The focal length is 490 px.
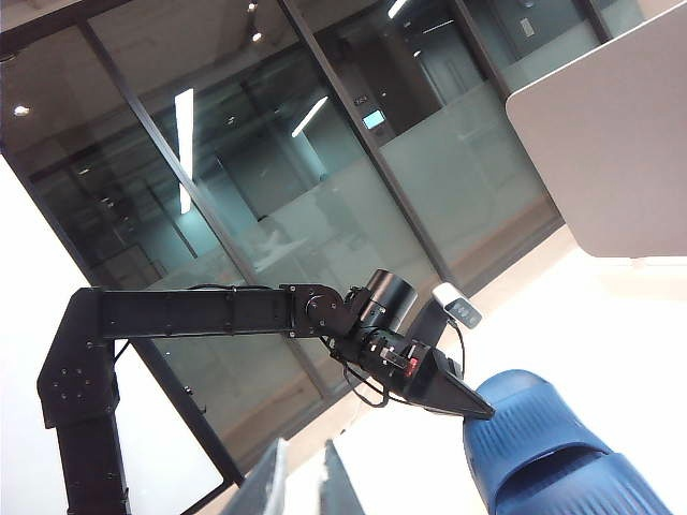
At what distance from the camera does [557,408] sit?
1.445 ft

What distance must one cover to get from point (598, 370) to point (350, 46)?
2.940 meters

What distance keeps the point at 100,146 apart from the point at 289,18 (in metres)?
1.353

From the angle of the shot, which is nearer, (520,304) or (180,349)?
(520,304)

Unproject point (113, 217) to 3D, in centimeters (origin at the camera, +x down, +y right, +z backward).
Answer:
(-21.2, -129.0, -267.7)

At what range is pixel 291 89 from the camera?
119.71 inches

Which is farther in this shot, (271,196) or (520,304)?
(271,196)

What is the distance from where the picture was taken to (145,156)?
271.6 centimetres

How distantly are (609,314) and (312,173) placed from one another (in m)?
2.462

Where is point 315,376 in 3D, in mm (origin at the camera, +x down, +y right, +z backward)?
(704, -203, -2858)

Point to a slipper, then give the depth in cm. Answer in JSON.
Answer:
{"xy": [547, 452], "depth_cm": 39.5}

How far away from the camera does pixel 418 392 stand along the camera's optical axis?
0.489 meters

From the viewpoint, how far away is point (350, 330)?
1.835 ft

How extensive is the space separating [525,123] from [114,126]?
2.476 m

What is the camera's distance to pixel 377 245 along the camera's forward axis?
3108mm

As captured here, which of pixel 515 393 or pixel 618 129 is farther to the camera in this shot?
pixel 618 129

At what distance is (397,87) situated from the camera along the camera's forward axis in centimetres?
322.5

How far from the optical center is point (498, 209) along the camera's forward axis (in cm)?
339.5
